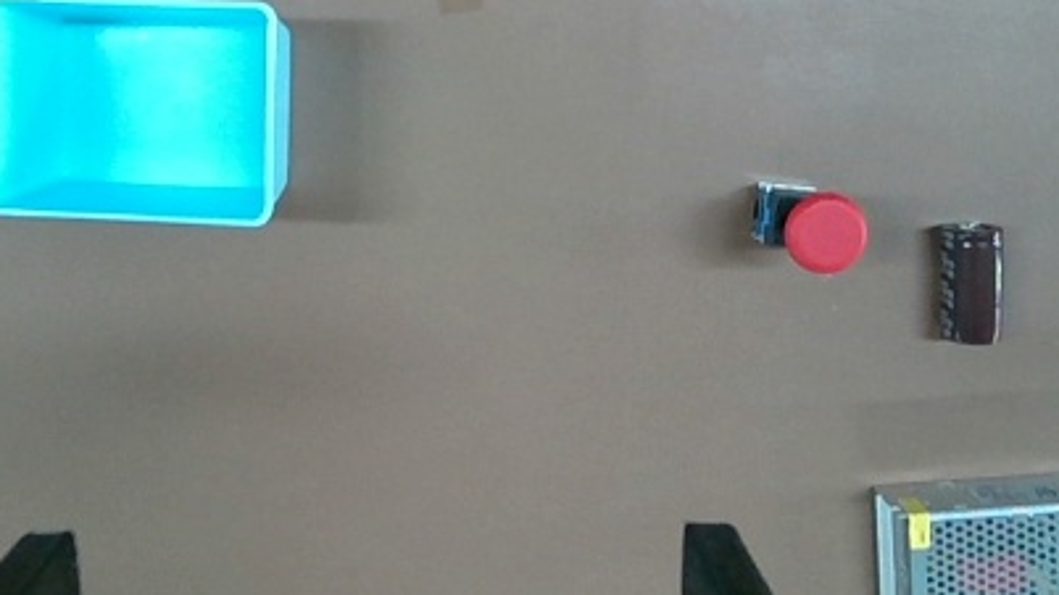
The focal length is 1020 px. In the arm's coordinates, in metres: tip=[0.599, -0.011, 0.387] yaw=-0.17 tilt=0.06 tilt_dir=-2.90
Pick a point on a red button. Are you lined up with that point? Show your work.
Red button: at (825, 235)
Where the gripper would land: (472, 200)
Gap right in the image ~ 0.169 m
Gap up in the image ~ -0.010 m
Image right, in the arm's axes = (cos(yaw), sin(yaw)) = (cos(-0.17), sin(-0.17)) = (0.986, -0.169)
Image up, in the arm's axes = (-sin(yaw), cos(yaw)) = (0.169, 0.986)
Move = gap right * image right + gap up * image up = 0.169 * (0.986, -0.169) + (-0.010) * (0.169, 0.986) = (0.165, -0.038) m
Goal = tip + move = (0.599, -0.011) + (0.165, -0.038) = (0.764, -0.049) m
Distance to move = sqrt(0.165**2 + (-0.038)**2) = 0.169 m
Lined up (within 0.02 m)? 0.169 >= 0.02, so no
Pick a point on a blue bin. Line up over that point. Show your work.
Blue bin: at (130, 109)
Where the gripper would land: (472, 200)
Gap right in the image ~ -0.185 m
Gap up in the image ~ 0.053 m
Image right, in the arm's axes = (cos(yaw), sin(yaw)) = (cos(-0.17), sin(-0.17)) = (0.986, -0.169)
Image up, in the arm's axes = (-sin(yaw), cos(yaw)) = (0.169, 0.986)
Move = gap right * image right + gap up * image up = -0.185 * (0.986, -0.169) + 0.053 * (0.169, 0.986) = (-0.173, 0.084) m
Goal = tip + move = (0.599, -0.011) + (-0.173, 0.084) = (0.426, 0.073) m
Distance to move = sqrt((-0.173)**2 + 0.084**2) = 0.192 m
Lined up before moving (within 0.02 m)? 0.192 >= 0.02, so no
